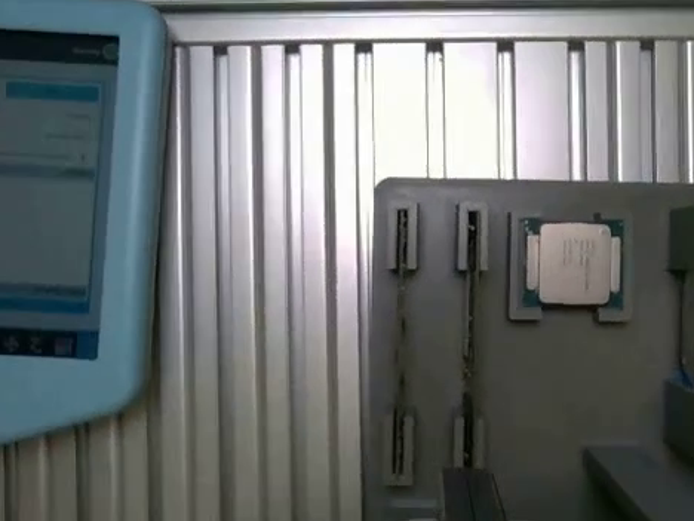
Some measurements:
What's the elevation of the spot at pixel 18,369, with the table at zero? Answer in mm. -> 41 millimetres
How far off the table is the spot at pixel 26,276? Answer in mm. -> 35 millimetres
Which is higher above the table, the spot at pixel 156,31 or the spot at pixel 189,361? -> the spot at pixel 156,31
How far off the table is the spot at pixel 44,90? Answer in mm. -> 32 millimetres
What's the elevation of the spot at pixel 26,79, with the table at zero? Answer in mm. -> 31 millimetres
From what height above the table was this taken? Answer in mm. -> 328 millimetres
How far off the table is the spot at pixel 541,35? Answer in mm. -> 0 millimetres
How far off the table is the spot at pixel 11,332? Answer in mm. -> 37 millimetres
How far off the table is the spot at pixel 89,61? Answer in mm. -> 32 millimetres
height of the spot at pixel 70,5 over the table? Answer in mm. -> 33 millimetres
